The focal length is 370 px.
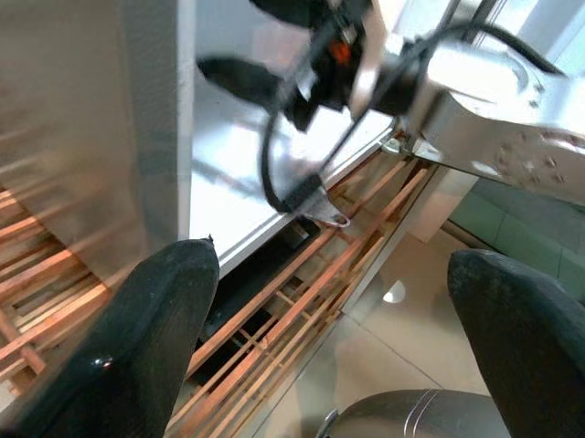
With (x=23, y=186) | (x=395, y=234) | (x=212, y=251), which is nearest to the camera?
(x=212, y=251)

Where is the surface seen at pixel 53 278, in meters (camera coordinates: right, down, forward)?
(-0.186, 0.043, 0.284)

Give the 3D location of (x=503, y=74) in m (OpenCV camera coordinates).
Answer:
(0.117, -0.083, 0.205)

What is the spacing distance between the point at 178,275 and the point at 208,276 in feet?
0.07

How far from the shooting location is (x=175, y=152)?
5.94 inches

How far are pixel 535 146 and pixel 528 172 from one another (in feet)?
0.05

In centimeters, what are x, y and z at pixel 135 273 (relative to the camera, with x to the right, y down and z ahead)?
(-3.3, 1.1, 7.6)

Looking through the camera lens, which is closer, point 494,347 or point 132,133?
point 494,347

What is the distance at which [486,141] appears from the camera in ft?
0.69

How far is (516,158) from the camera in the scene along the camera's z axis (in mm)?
204

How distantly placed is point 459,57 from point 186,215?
0.18 meters

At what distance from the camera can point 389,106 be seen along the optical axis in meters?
0.23

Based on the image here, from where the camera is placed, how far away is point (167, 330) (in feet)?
0.23

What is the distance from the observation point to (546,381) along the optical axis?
0.07 m

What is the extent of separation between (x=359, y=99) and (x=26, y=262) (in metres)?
0.28

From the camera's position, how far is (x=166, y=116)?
0.447 feet

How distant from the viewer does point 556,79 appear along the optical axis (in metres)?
0.20

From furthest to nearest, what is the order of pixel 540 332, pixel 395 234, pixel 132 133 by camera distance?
pixel 395 234
pixel 132 133
pixel 540 332

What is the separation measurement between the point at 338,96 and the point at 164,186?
0.423 ft

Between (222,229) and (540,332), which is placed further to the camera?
(222,229)

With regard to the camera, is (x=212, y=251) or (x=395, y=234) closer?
(x=212, y=251)

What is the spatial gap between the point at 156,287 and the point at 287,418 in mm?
900

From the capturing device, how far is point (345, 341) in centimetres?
97.0
